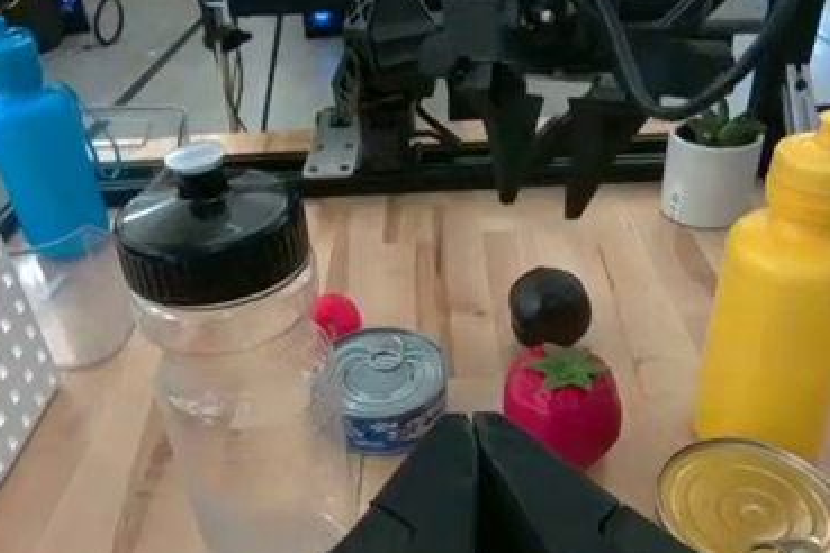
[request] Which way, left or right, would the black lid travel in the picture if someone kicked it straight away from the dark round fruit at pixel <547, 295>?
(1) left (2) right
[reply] (1) left
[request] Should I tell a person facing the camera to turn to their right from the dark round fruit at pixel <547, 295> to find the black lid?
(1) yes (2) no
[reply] (1) yes
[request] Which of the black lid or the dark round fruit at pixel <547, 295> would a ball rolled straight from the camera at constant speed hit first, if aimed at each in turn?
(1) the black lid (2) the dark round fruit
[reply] (1) the black lid
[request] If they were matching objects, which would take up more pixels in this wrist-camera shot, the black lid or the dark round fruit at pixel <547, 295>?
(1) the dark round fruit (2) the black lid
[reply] (2) the black lid
